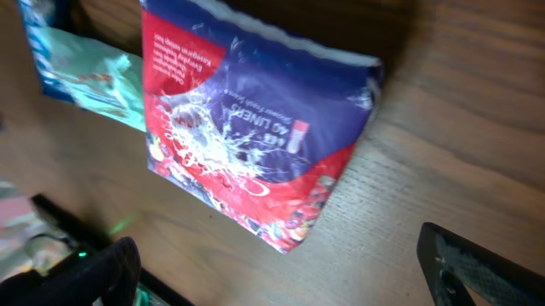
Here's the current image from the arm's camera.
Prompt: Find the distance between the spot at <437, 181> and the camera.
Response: 6 inches

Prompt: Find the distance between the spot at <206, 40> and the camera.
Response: 5 inches

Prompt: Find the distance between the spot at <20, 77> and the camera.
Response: 15 inches

